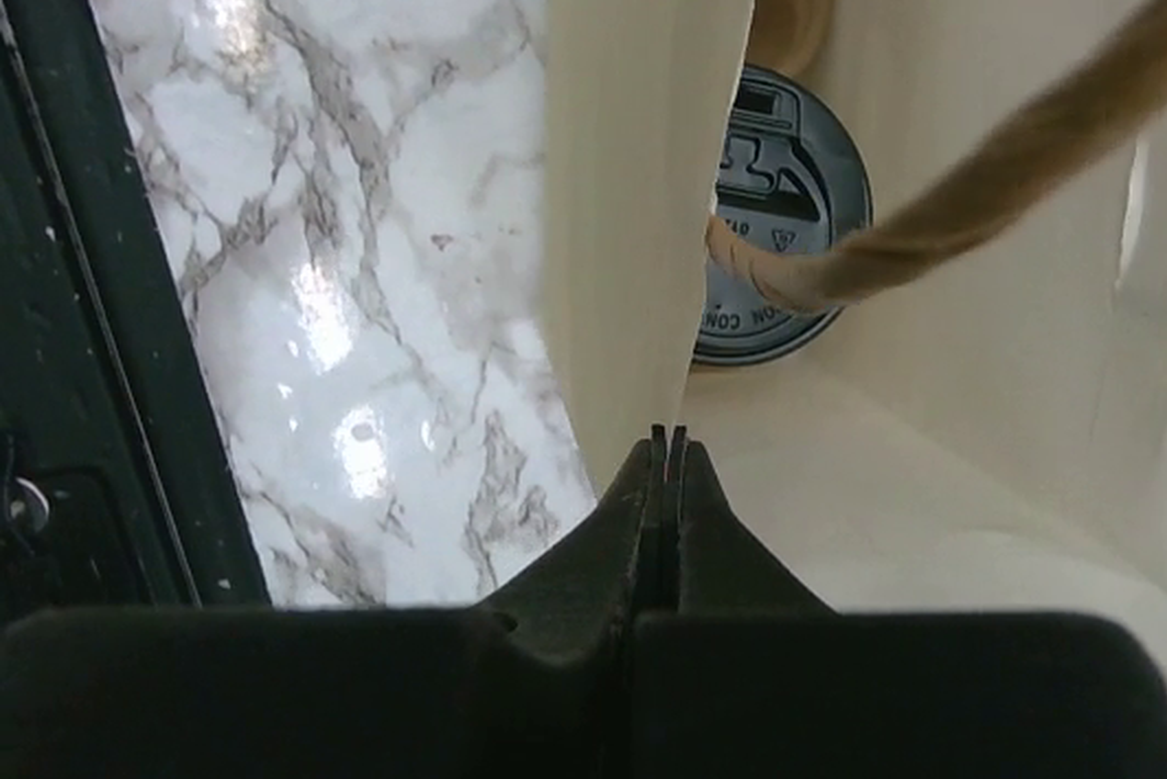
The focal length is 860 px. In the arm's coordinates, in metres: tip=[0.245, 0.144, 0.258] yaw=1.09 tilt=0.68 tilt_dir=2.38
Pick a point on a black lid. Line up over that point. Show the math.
Black lid: pixel (792, 181)
Spot straight below the gripper: (573, 273)
Gap right in the picture ≈ 0.067 m
Gap up in the picture ≈ 0.042 m
Picture right, in the arm's axes = (cos(yaw), sin(yaw)) = (cos(1.09), sin(1.09)) = (0.462, 0.887)
Picture up, in the arm's axes = (-sin(yaw), cos(yaw)) = (-0.887, 0.462)
Move = gap right * picture right + gap up * picture up = 0.067 * (0.462, 0.887) + 0.042 * (-0.887, 0.462) = (-0.006, 0.079) m
New position = tip + move = (0.245, 0.144) + (-0.006, 0.079) = (0.239, 0.223) m
Distance to move = sqrt((-0.006)^2 + 0.079^2) = 0.079 m
Already lined up (within 0.02 m)? 0.079 >= 0.02, so no
